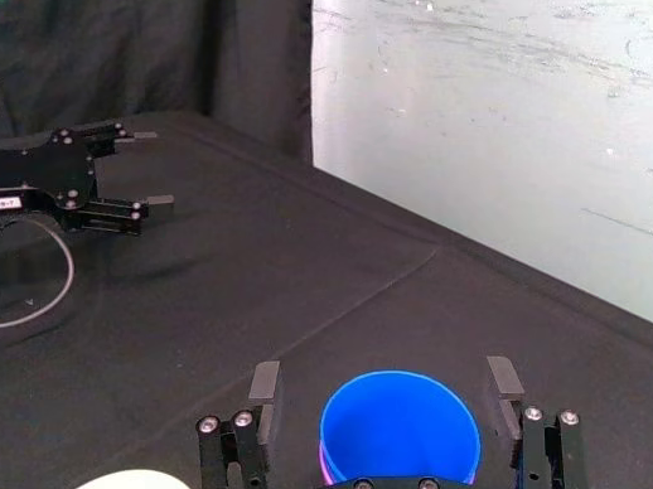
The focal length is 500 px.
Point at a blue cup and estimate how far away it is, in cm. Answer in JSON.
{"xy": [390, 422], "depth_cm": 23.8}
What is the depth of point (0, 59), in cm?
65.2
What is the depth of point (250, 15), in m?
0.83
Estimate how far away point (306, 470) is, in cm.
28.0
